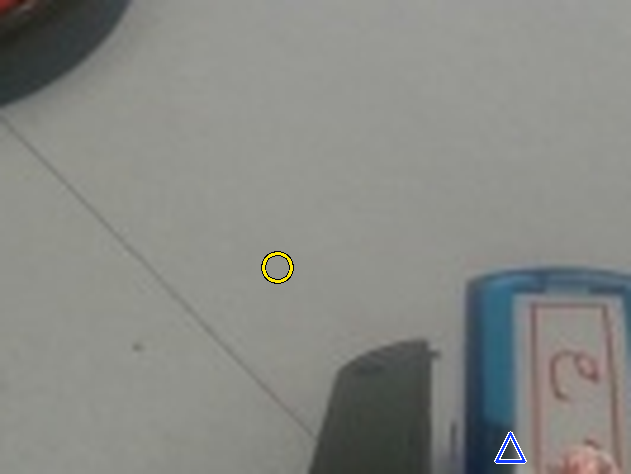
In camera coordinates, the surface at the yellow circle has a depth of 163 mm.
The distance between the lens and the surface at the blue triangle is 84 mm.
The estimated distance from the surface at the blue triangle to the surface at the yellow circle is 83 mm.
